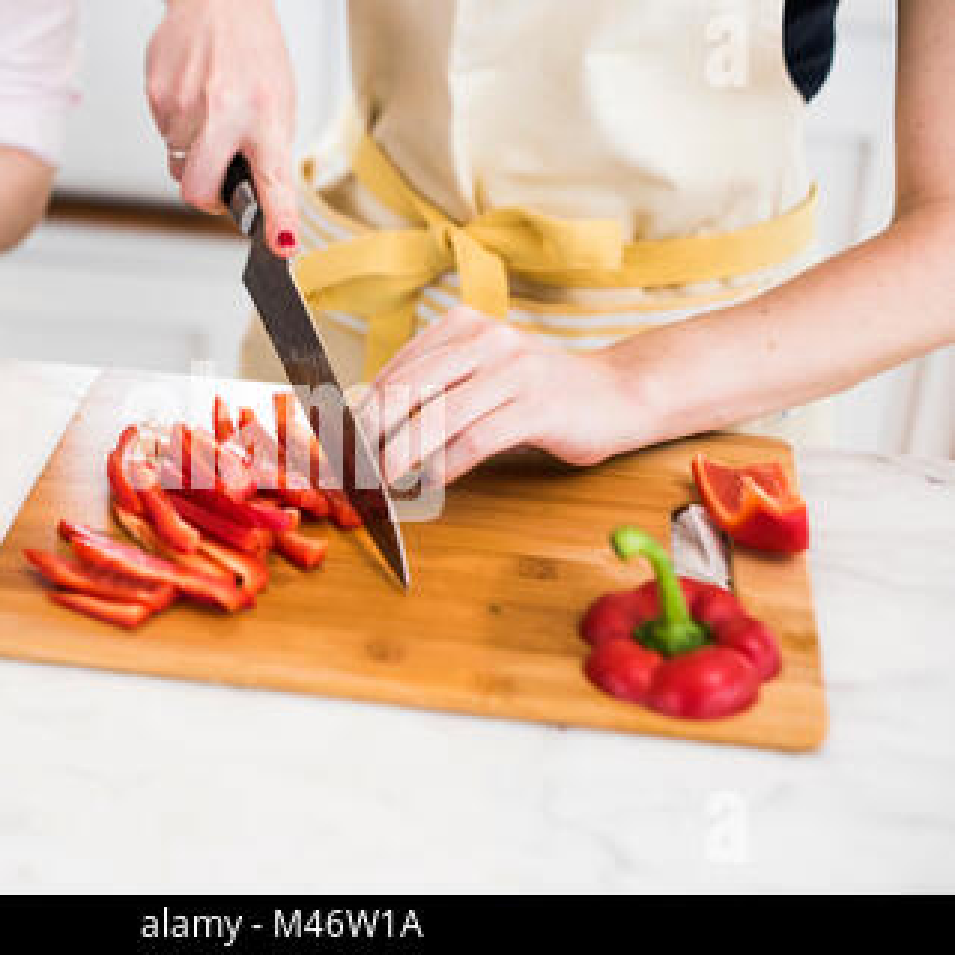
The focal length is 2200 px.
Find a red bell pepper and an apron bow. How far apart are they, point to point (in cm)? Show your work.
Red bell pepper: at (675, 643), depth ≈ 95.5 cm
Apron bow: at (437, 252), depth ≈ 120.0 cm
Difference across the image ≈ 21.3 cm
Depth difference = 120.0 − 95.5 = 24.5 cm
Straight-line distance = √(difference across the image² + depth difference²) = √(21.3² + 24.5²) = 32.5 cm
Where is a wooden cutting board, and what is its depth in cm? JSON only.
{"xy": [449, 607], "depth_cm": 99.1}
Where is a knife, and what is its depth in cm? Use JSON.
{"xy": [311, 371], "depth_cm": 105.7}
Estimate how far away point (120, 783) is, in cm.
91.0
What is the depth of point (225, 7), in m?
1.115
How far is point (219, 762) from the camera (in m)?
0.921
